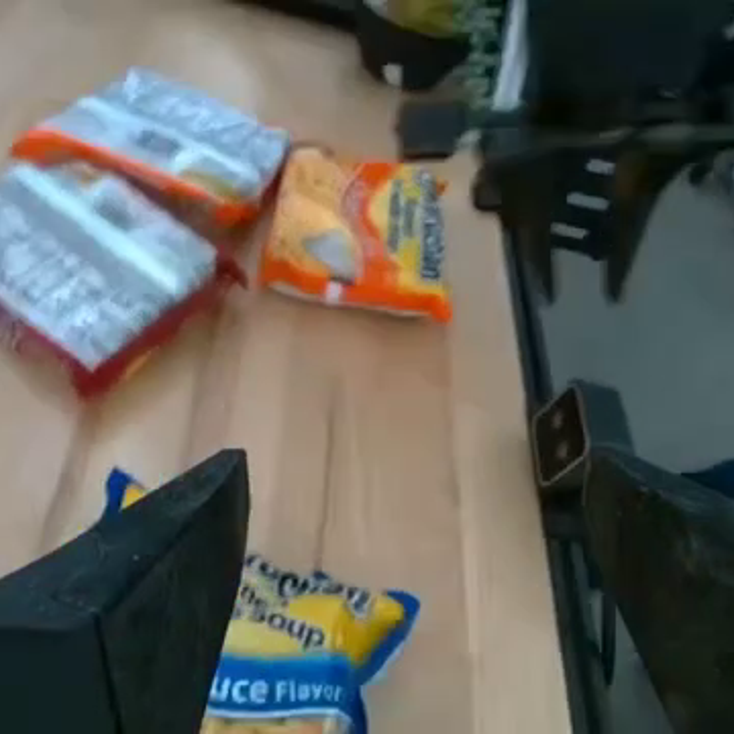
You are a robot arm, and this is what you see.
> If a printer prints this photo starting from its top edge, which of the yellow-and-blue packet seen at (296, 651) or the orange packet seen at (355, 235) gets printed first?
The orange packet
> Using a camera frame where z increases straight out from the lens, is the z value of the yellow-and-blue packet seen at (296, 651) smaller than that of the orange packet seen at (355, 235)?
Yes
